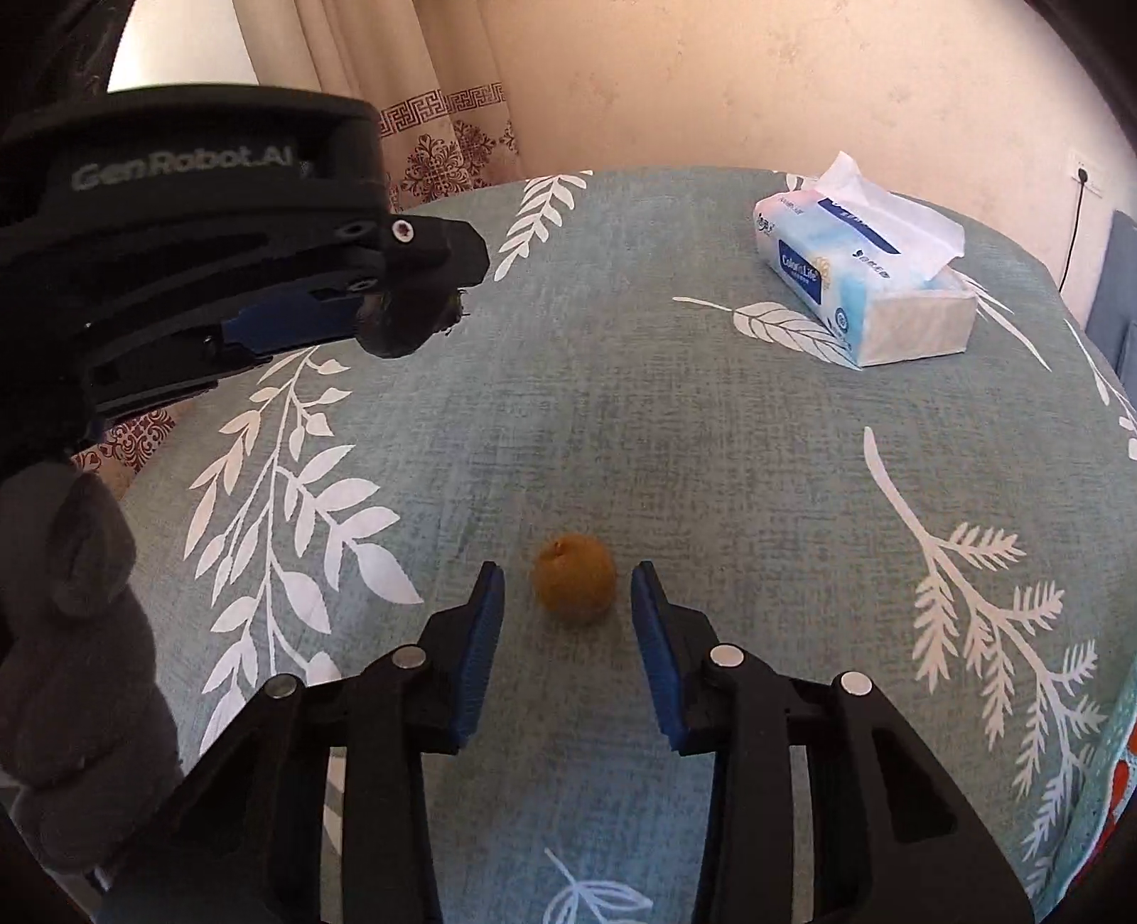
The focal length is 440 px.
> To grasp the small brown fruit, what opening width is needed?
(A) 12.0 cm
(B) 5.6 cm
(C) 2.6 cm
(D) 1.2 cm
C
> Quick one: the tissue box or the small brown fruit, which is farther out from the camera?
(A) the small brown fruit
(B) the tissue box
B
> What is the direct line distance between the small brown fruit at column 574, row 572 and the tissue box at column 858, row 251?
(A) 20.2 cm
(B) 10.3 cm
A
